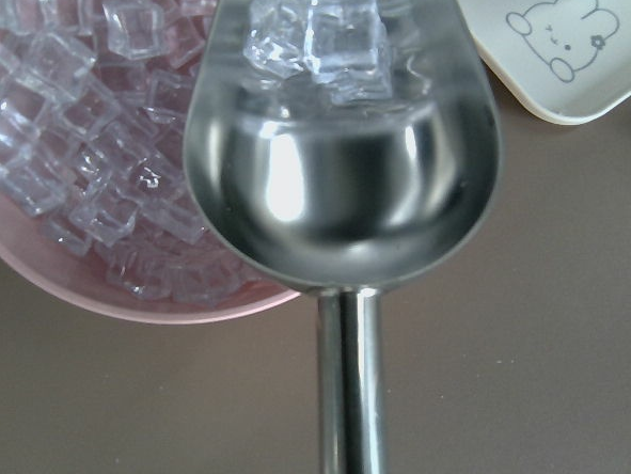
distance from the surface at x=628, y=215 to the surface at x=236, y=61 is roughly 0.247 meters
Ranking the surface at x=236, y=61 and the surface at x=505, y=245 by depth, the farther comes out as the surface at x=505, y=245.
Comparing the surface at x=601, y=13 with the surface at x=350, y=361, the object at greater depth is the surface at x=601, y=13.
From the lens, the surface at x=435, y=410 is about 0.260 meters away.
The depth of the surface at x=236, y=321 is 0.269 meters.
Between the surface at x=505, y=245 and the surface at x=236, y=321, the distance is 0.158 meters.
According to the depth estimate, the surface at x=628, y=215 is 0.291 meters from the camera.
